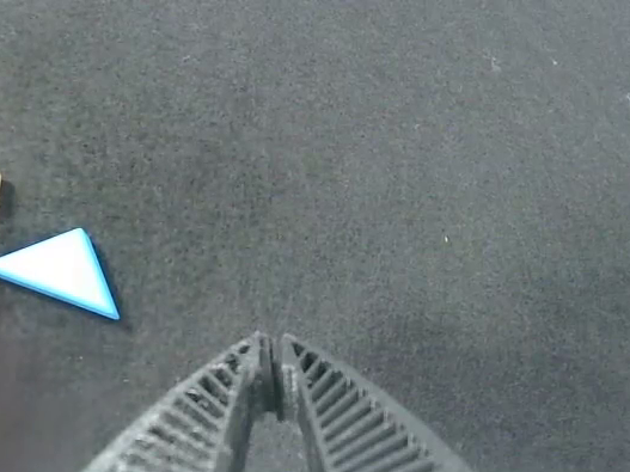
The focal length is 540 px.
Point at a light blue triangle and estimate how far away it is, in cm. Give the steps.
Pixel: (60, 273)
Edges: (49, 297), (74, 229)
Apparent size = sqrt((74 - 49)^2 + (297 - 229)^2) = 72 px
True size: about 2.4 cm
Depth = focal length * true size / apparent size = 540 * 2.4 / 72 = 18.0 cm
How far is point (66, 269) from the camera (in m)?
0.18
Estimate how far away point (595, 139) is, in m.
0.22
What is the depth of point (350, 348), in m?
0.19
